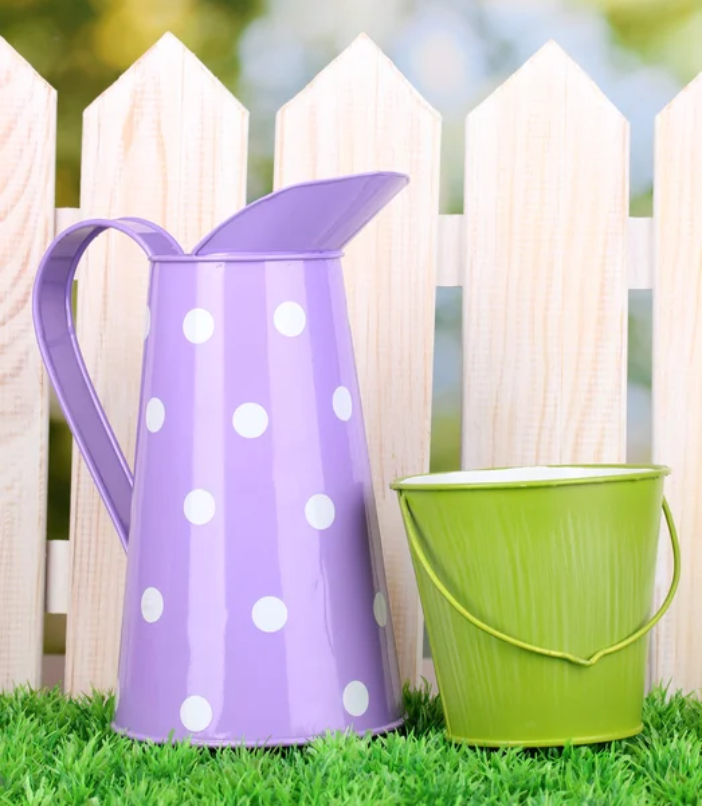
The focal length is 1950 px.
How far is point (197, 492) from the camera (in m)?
0.948
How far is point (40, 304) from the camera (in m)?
1.007
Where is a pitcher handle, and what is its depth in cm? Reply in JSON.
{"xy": [73, 357], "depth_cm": 101.5}
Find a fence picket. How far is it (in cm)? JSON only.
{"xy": [179, 191], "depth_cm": 111.5}
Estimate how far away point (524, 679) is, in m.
0.906
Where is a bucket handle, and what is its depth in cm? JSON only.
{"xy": [532, 646], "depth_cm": 89.7}
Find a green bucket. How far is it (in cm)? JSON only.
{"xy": [538, 597], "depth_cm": 89.9}
